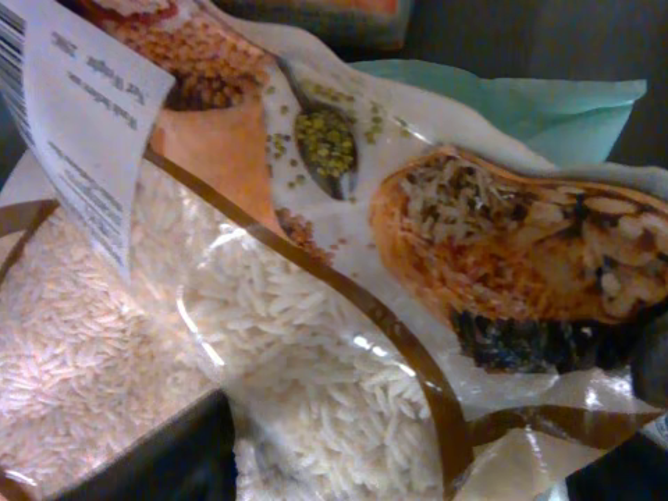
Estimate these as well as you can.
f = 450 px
Distance from the fingertips to the small barcode at x=3, y=28: 0.098 metres.
